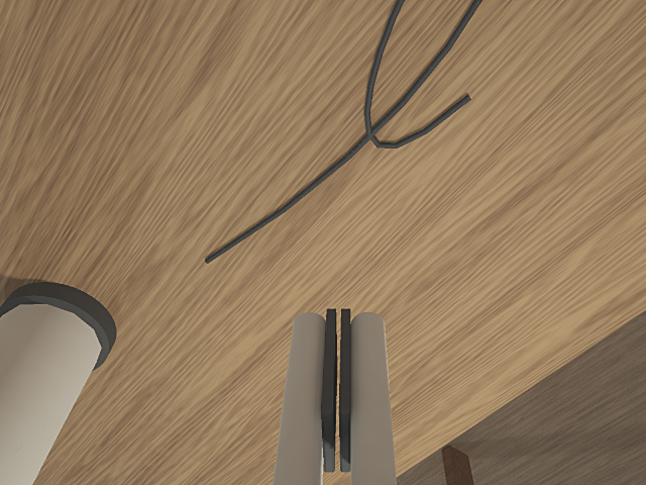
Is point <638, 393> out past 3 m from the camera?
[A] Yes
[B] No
B
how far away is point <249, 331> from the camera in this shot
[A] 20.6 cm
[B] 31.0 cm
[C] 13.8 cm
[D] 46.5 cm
D
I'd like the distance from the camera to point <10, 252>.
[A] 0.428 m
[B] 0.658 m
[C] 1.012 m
A
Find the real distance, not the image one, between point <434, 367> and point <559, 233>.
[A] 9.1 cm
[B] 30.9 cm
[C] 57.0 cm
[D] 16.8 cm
D
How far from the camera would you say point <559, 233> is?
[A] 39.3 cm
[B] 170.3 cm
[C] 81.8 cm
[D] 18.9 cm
A
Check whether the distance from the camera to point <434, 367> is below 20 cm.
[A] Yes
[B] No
B
